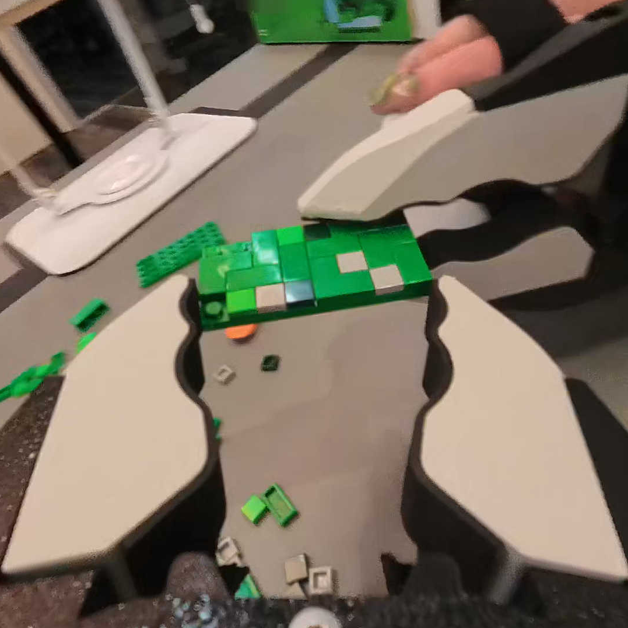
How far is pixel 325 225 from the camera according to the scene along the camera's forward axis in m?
0.143

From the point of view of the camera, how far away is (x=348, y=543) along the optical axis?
163mm

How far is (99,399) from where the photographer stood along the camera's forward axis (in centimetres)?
8.4

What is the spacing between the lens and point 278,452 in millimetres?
197

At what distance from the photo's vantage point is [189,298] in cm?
11.6

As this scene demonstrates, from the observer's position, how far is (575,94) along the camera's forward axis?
0.121m

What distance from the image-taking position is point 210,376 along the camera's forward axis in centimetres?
23.9

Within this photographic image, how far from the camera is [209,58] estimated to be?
3.014 m

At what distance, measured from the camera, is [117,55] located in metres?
3.542
